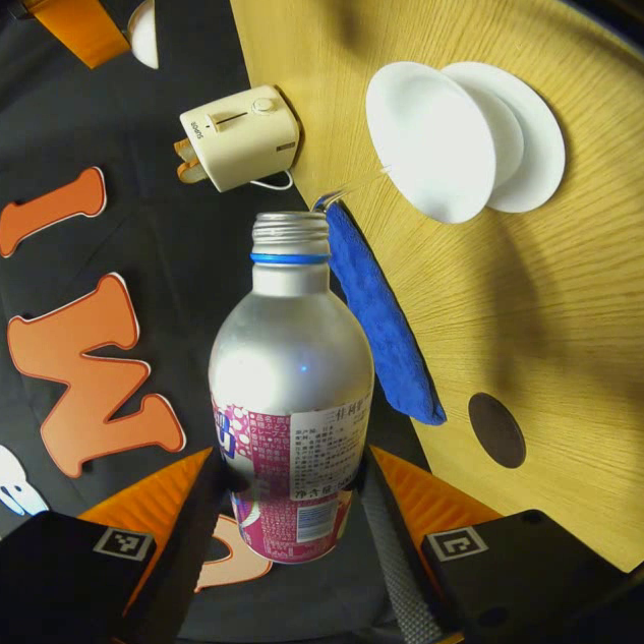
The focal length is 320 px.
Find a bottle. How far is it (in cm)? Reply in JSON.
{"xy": [292, 351], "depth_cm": 9.1}
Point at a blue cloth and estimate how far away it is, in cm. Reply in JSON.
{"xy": [396, 354], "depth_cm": 40.5}
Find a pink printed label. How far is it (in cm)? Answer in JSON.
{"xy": [292, 453], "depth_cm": 9.6}
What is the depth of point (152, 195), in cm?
52.8
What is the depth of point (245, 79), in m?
0.46
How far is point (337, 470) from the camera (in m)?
0.10
